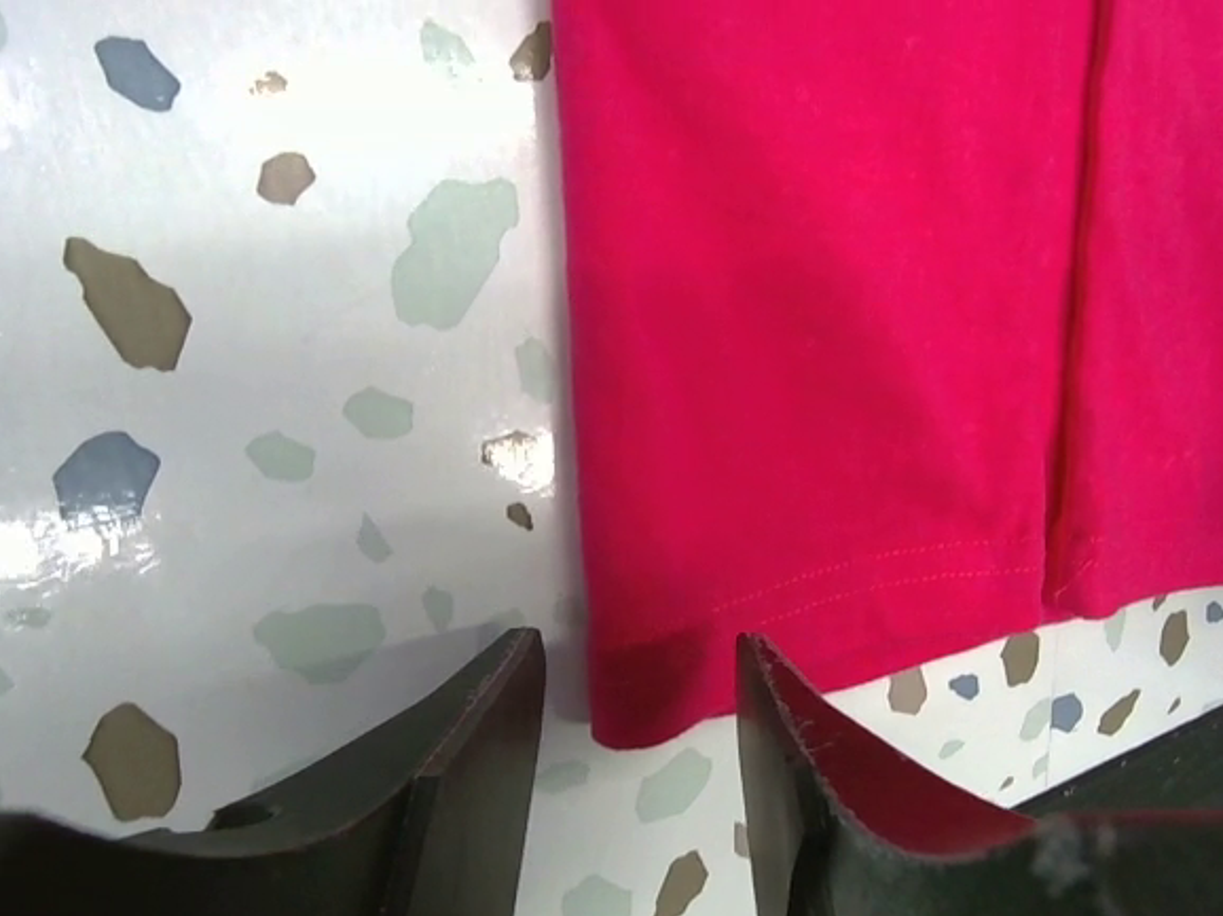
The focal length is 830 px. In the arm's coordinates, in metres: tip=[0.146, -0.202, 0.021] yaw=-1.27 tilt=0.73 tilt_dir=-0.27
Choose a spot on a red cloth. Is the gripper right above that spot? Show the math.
Red cloth: at (953, 284)
Spot straight below the gripper: (617, 631)
Error right in the picture: about 0.079 m
Error up in the picture: about 0.066 m
Picture right, in the arm's axes = (cos(yaw), sin(yaw)) = (cos(-1.27), sin(-1.27)) = (0.296, -0.955)
Picture up, in the arm's axes = (-sin(yaw), cos(yaw)) = (0.955, 0.296)
Move = error right * picture right + error up * picture up = 0.079 * (0.296, -0.955) + 0.066 * (0.955, 0.296) = (0.086, -0.056) m
Target = tip + move = (0.146, -0.202) + (0.086, -0.056) = (0.232, -0.258) m
Distance to move = sqrt(0.086^2 + (-0.056)^2) = 0.103 m
Lined up (within 0.02 m)? 0.103 >= 0.02, so no
